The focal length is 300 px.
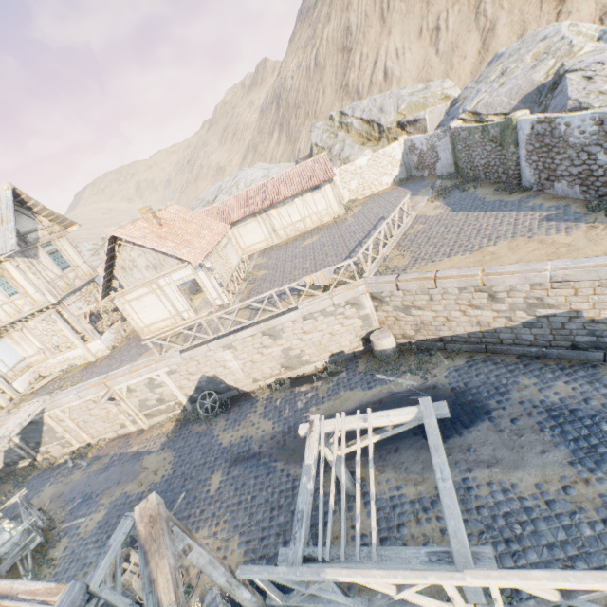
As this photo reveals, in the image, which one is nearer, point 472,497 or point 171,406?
point 472,497

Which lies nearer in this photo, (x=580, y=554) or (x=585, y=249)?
(x=580, y=554)

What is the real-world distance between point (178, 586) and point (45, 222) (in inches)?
852

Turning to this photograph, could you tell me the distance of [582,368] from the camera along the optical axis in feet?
30.8

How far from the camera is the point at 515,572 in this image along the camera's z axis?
3.22 metres

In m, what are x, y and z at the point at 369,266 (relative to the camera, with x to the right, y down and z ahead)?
(2.83, -1.57, 13.02)

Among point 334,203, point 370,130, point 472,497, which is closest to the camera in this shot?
point 472,497

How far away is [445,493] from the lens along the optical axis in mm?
5289

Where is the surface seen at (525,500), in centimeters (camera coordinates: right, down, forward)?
(532, 471, 727)

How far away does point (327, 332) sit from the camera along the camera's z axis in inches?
540

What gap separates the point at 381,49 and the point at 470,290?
51.7 m

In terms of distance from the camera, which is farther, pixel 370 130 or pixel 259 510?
pixel 370 130

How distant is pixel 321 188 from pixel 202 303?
39.8 feet

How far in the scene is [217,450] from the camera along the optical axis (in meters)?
12.6

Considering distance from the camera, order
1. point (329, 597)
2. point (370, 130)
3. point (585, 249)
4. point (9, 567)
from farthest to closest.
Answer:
point (370, 130), point (9, 567), point (585, 249), point (329, 597)

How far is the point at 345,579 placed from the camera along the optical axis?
376cm

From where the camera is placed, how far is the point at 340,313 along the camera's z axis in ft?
43.5

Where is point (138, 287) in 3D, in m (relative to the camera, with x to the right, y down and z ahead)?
(-8.92, -0.85, 16.45)

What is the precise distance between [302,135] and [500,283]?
2199 inches

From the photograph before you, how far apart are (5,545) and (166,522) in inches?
534

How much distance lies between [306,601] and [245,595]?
0.92 metres

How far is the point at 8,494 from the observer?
16.0m

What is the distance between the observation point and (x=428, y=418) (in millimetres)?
6609
